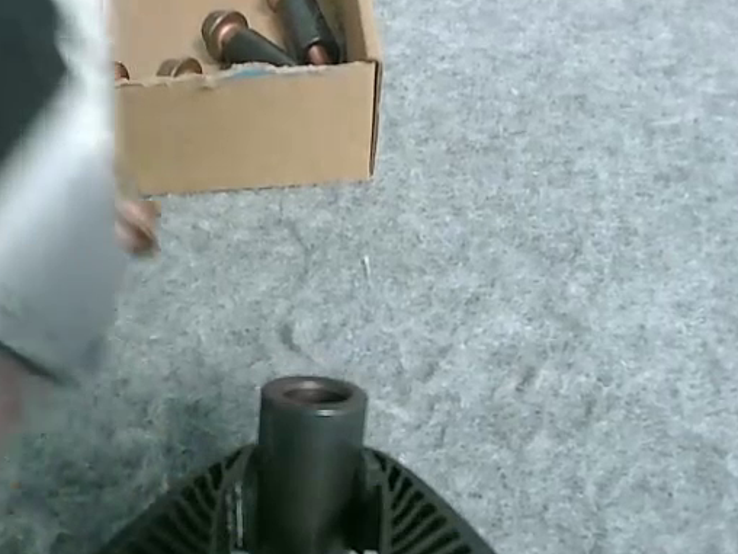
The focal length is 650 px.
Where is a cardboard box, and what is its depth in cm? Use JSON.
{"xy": [257, 125], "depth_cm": 21.4}
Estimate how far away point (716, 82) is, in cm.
27.3
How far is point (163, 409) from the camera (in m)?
0.194
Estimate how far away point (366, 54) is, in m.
0.204
